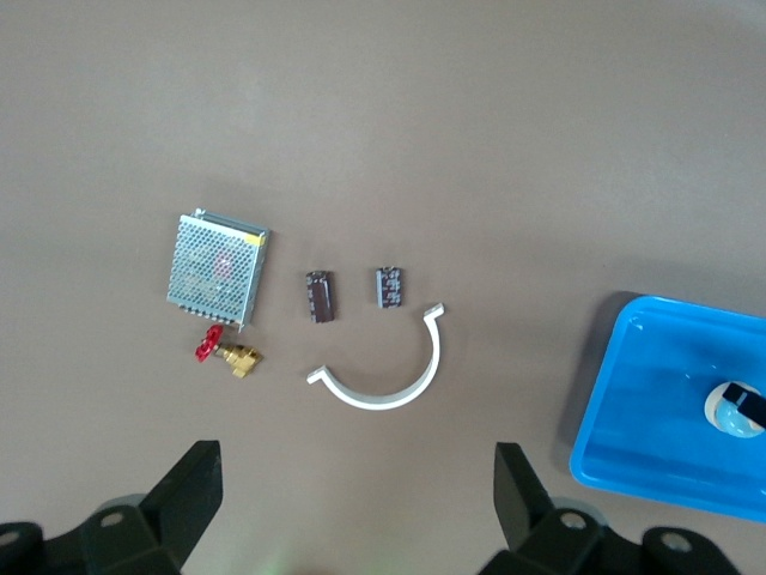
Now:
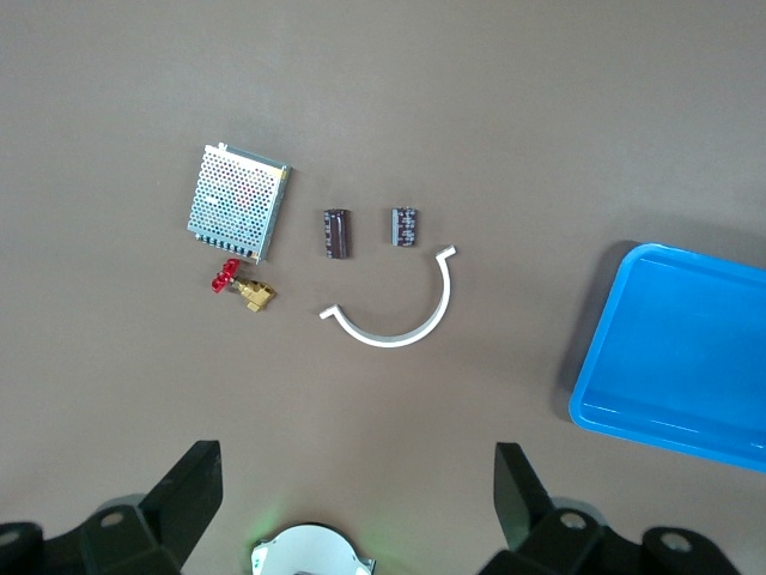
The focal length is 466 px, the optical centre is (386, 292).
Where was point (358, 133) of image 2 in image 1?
[338, 193]
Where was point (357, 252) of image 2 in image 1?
[342, 313]
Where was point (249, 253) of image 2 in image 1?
[231, 321]
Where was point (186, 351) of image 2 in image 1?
[174, 417]
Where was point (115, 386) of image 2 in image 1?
[104, 453]
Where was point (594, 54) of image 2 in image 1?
[580, 103]
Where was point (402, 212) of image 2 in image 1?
[387, 274]
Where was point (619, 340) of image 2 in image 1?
[619, 393]
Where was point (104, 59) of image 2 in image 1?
[74, 129]
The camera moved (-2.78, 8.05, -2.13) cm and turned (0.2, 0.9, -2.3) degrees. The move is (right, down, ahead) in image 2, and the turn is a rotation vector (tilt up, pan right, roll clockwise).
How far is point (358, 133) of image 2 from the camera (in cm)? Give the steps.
Same point in image 1: (338, 193)
Lens distortion: small
With the camera's turn undone = (338, 193) rotated by (-0.2, -0.9, 2.3) degrees = (335, 193)
Parallax in y = 193 - 133 = 60 px
Pixels from centre = 193 - 292 = -99 px
Depth = (focal length * move down - pixels from centre * move ahead) / parallax = (466 * 8.05 - (-99) * (-2.13)) / 60 = (3751.3 - 210.87) / 60 = 3540.43 / 60 = 59.0 cm
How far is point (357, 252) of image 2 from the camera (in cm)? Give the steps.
Same point in image 1: (342, 313)
Lens distortion: small
With the camera's turn undone = (342, 313) rotated by (-0.2, -0.9, 2.3) degrees = (334, 313)
Parallax in y = 313 - 252 = 61 px
Pixels from centre = 313 - 292 = 21 px
Depth = (focal length * move down - pixels from centre * move ahead) / parallax = (466 * 8.05 - 21 * (-2.13)) / 61 = (3751.3 - (-44.73)) / 61 = 3796.03 / 61 = 62.2 cm
